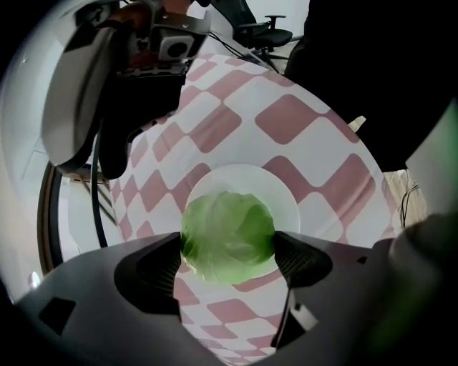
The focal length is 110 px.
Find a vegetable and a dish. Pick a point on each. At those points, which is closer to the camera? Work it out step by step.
Vegetable: pixel (227, 236), depth ~ 7.5 cm
Dish: pixel (287, 196), depth ~ 12.4 cm
Comparison: 7.5 < 12.4
Answer: vegetable
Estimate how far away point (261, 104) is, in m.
0.149
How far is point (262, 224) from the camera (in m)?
0.085
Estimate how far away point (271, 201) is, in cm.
12.9
